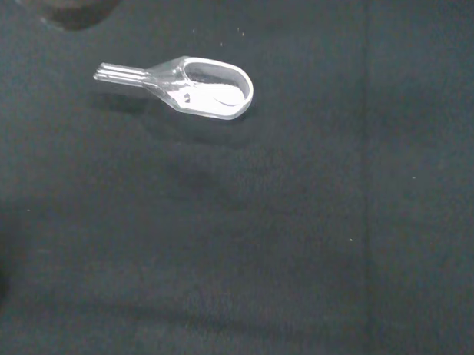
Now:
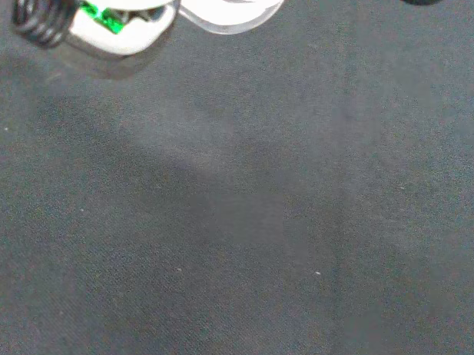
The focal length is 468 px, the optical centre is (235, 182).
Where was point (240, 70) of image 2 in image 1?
[289, 118]
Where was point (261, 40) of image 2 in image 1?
[302, 96]
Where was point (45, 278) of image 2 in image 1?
[184, 253]
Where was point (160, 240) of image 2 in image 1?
[246, 227]
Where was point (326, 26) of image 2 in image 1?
[350, 77]
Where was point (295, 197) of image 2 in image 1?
[333, 193]
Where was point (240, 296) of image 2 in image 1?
[299, 257]
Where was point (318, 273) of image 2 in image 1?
[353, 240]
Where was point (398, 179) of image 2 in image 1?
[412, 172]
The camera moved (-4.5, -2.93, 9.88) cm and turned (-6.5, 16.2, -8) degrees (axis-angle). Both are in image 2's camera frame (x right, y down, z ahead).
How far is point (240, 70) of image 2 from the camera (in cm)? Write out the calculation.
Same point in image 1: (289, 118)
Lens distortion: small
Corrected for the turn = (289, 118) rotated by (6.5, -16.2, 8) degrees = (168, 61)
Disparity in x = 168 - 240 = -72 px
Pixels from centre = 168 - 235 = -67 px
Depth = (focal length * move right - pixels from centre * move ahead) / disparity = (468 * (-4.5) - (-67) * 9.88) / (-72) = (-2106 - (-661.96)) / (-72) = -1444.04 / (-72) = 20.1 cm
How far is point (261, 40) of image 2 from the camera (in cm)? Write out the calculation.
Same point in image 1: (302, 96)
Lens distortion: small
Corrected for the turn = (302, 96) rotated by (6.5, -16.2, 8) degrees = (185, 41)
Disparity in x = 185 - 261 = -76 px
Pixels from centre = 185 - 235 = -50 px
Depth = (focal length * move right - pixels from centre * move ahead) / disparity = (468 * (-4.5) - (-50) * 9.88) / (-76) = (-2106 - (-494)) / (-76) = -1612 / (-76) = 21.2 cm
